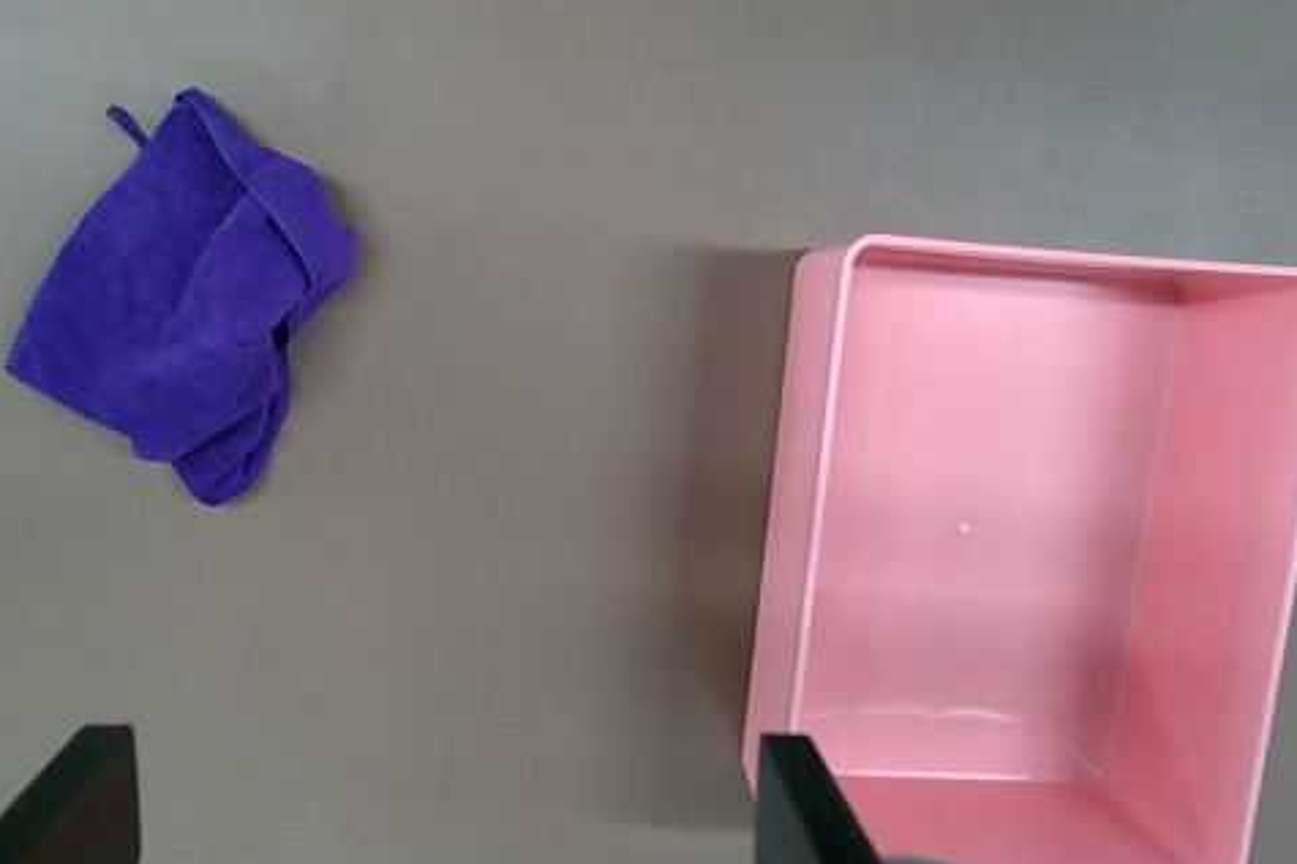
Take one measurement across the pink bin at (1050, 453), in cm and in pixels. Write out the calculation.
Actual span ~ 25.2 cm
Edges: (769, 539), (1289, 597)
Span in the image = sqrt((1289 - 769)**2 + (597 - 539)**2) = 523 px
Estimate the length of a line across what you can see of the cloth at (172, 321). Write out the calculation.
Actual span ~ 15.6 cm
Edges: (123, 431), (253, 142)
Span in the image = sqrt((253 - 123)**2 + (431 - 142)**2) = 317 px
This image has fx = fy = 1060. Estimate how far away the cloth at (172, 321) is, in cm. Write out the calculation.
Depth = focal length * actual span / span in the image = 1060 * 15.6 / 317 = 52.2 cm
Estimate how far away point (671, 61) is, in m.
0.549
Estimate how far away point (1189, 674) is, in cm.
56.4
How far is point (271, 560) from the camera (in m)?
0.575
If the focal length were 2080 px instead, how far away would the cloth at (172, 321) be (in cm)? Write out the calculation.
Depth = focal length * actual span / span in the image = 2080 * 15.6 / 317 = 102.4 cm
